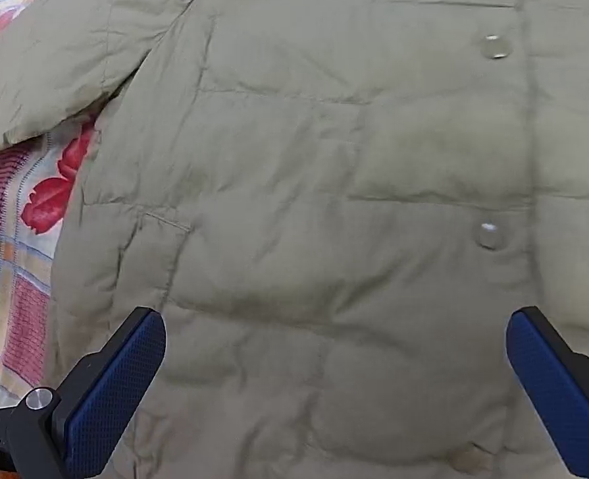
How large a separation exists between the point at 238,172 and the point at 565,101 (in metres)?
0.17

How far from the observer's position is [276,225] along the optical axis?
0.633 ft

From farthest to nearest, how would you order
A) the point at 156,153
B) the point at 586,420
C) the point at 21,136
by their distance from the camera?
the point at 21,136 > the point at 156,153 > the point at 586,420

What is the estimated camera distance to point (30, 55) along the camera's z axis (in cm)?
27.8

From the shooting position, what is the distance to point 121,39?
9.65 inches

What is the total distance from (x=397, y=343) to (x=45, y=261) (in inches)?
11.29

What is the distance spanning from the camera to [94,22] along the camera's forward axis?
25.3 cm

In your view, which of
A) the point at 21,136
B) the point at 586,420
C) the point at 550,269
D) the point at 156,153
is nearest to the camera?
the point at 586,420

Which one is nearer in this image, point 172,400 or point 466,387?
point 466,387

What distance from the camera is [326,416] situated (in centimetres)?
17.4

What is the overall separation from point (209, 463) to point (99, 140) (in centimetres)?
22.1

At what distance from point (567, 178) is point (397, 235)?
0.288ft

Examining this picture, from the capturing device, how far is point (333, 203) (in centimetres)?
18.8

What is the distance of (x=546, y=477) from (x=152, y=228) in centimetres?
24.3

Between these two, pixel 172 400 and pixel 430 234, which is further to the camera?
pixel 172 400

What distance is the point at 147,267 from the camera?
0.22 m

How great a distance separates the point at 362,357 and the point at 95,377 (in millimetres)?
119

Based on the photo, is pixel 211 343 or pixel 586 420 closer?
pixel 586 420

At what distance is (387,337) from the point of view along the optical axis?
16.9 centimetres

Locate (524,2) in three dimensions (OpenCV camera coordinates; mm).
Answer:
(129, -133, 174)

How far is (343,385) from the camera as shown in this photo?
17.3 centimetres

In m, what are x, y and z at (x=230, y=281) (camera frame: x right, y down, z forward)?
(-0.031, 0.021, 0.198)

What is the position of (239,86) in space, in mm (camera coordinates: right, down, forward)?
(-32, -85, 217)
